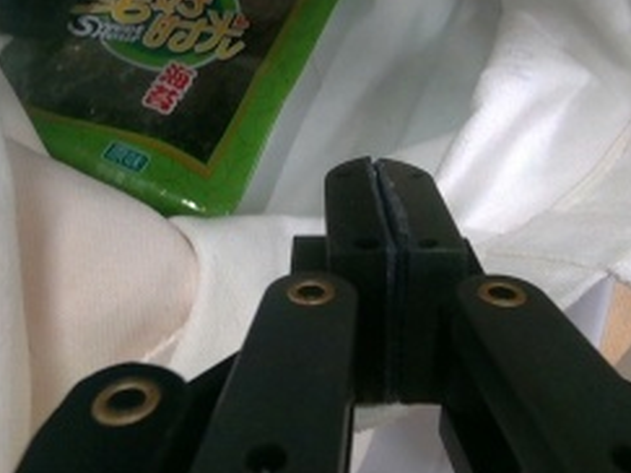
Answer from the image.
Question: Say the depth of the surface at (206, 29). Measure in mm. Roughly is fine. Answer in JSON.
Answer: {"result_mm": 201}

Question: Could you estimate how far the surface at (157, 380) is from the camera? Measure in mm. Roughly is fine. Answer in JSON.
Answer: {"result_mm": 64}

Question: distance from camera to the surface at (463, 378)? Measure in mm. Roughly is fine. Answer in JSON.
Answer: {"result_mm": 77}

